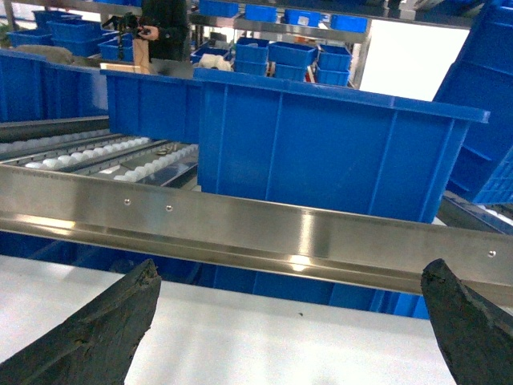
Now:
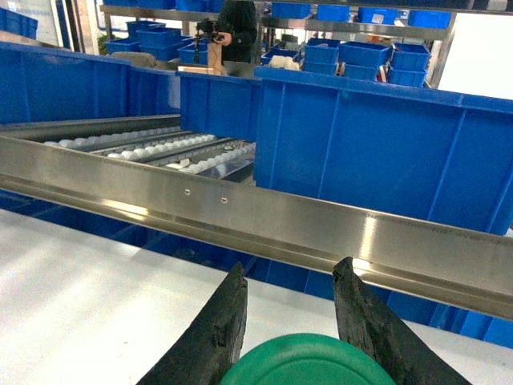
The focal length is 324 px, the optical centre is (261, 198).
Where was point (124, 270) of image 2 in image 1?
[57, 293]
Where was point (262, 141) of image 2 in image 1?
[206, 144]
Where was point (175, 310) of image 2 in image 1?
hidden
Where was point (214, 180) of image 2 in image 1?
[156, 187]
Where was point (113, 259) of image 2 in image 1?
[42, 282]
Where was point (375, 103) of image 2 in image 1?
[316, 105]
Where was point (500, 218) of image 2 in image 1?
[429, 208]
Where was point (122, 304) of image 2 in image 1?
hidden
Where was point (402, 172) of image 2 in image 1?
[344, 170]
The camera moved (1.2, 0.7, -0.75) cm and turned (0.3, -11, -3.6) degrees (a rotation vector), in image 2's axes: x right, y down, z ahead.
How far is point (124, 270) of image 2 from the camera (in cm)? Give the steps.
In image 1: (57, 293)
Lens distortion: small
Corrected for the turn = (57, 293) rotated by (-0.3, 11, 3.6) degrees = (130, 276)
Disparity in x = 130 - 124 = 6 px, too small to triangulate
Depth: about 52.0 cm
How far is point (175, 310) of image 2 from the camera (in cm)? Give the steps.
In image 1: hidden, so can't triangulate
Depth: about 45.9 cm
